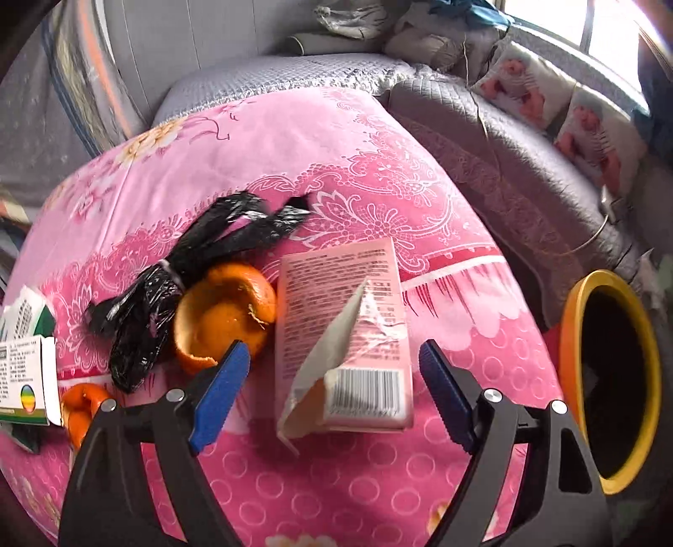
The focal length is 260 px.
closer to camera (the spot at x=396, y=58 vs the spot at x=453, y=130) ... the spot at x=453, y=130
3D dist the spot at x=320, y=422 to the spot at x=334, y=83 ... 102.4 cm
viewer distance to the spot at x=429, y=174 ... 21.1 cm
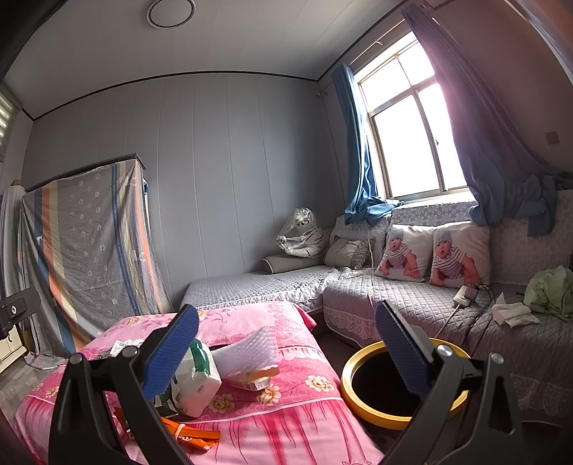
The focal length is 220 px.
closer to camera (the spot at x=231, y=238 vs the spot at x=341, y=194) ... the spot at x=231, y=238
3D dist the spot at x=383, y=273 to the spot at x=231, y=238 ... 149.4 cm
viewer distance to the spot at x=416, y=212 ... 142.2 cm
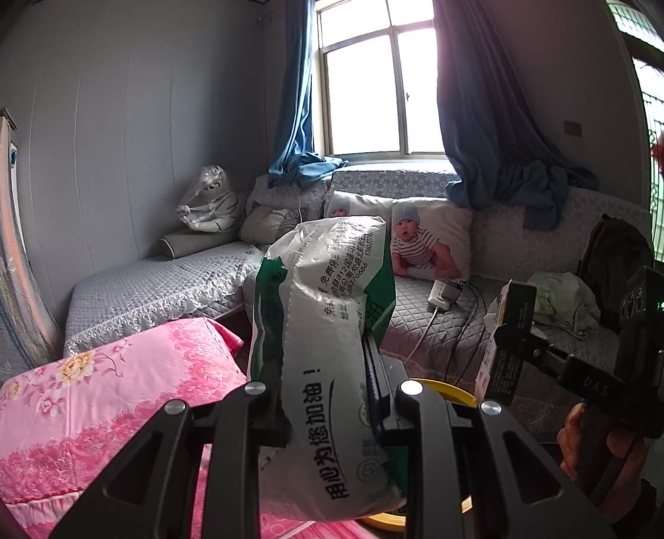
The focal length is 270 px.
closer to camera (the spot at x=295, y=205 vs the spot at x=172, y=339) ... the spot at x=172, y=339
3D dist the spot at x=295, y=205 to the spot at x=146, y=157 ... 122.0 cm
viewer distance to the spot at x=152, y=256 ... 170.2 cm
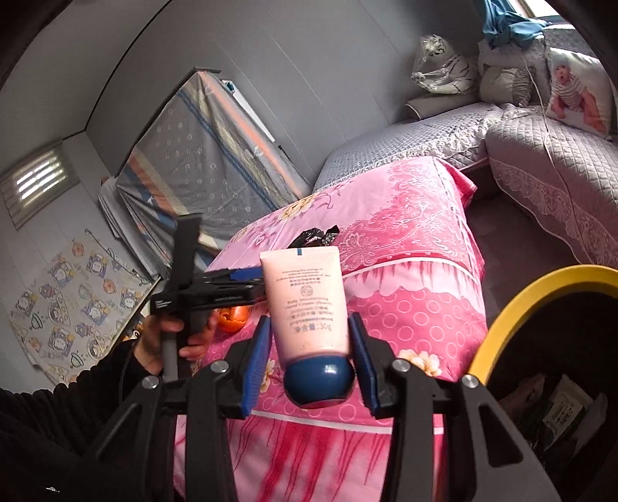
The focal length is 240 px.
closer to camera (the spot at x=447, y=88 vs the spot at x=206, y=332) ... the spot at x=206, y=332
3D dist the spot at x=349, y=425 to the spot at x=378, y=181 ... 45.0 cm
viewer distance to the spot at x=378, y=181 ... 46.8 cm
